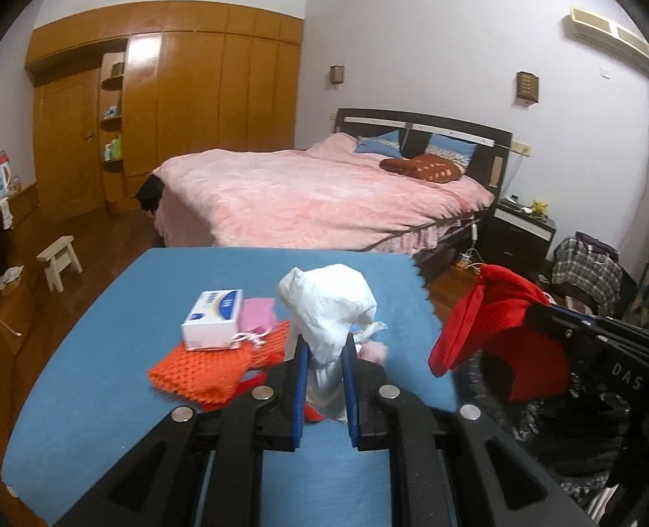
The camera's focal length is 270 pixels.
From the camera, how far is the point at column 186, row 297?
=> I'd say 38.1 cm.
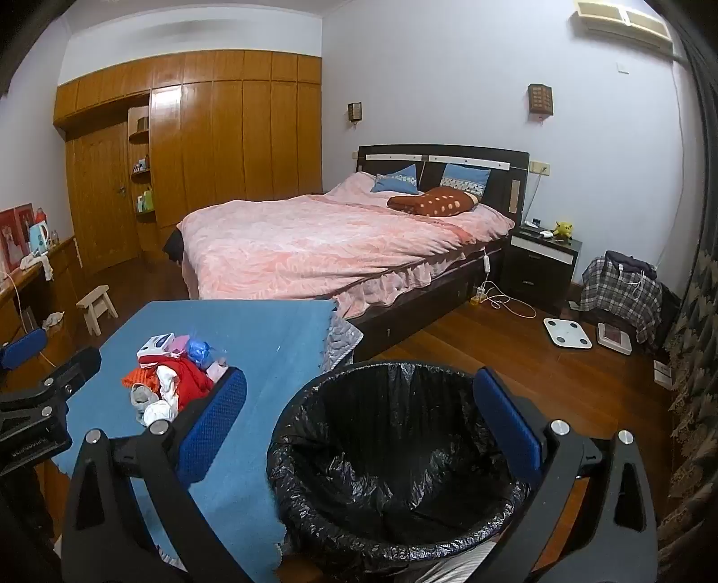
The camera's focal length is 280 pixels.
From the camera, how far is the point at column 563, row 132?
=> I'd say 128.9 cm.
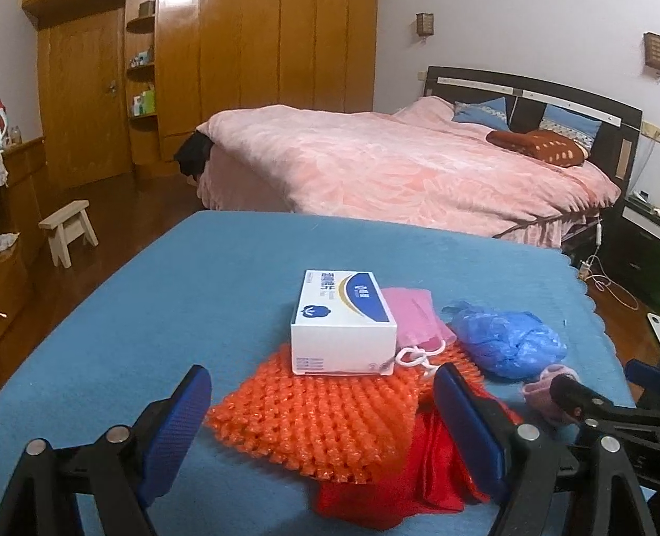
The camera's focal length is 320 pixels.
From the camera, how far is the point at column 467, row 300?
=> I'd say 30.9 cm.
